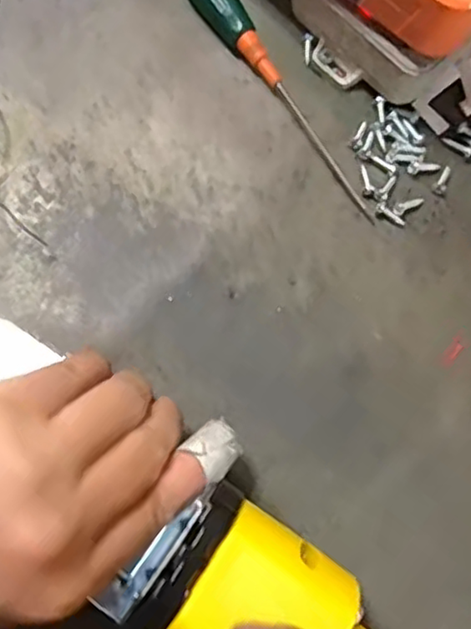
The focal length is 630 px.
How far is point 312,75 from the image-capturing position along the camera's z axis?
0.295 meters

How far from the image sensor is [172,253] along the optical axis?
27.5 cm

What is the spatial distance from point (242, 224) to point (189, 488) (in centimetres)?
11.9

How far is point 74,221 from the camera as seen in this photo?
0.899 ft

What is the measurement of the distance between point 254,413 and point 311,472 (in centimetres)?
3.3

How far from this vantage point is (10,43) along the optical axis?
29.2cm

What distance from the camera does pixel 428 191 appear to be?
0.938 feet

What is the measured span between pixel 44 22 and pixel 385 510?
10.50 inches

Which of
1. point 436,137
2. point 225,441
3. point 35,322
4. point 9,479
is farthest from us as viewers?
point 436,137

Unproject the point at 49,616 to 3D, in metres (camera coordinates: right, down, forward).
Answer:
(-0.053, 0.085, 0.174)

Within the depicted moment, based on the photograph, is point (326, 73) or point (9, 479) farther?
point (326, 73)

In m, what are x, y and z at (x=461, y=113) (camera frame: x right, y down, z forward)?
(0.102, -0.091, 0.296)

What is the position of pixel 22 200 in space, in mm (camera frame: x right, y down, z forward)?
(-94, -50, 273)

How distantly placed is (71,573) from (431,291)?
0.185 meters

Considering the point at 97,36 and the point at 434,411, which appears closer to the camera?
the point at 434,411

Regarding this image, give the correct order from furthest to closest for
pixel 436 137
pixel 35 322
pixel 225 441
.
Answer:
pixel 436 137, pixel 35 322, pixel 225 441

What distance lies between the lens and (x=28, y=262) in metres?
0.267

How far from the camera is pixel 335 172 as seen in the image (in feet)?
0.941

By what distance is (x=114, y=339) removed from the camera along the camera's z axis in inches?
10.29

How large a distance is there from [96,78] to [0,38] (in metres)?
0.051

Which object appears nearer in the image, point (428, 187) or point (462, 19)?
point (462, 19)

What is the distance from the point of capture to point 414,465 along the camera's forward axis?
0.857ft

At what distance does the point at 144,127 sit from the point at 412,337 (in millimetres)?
151
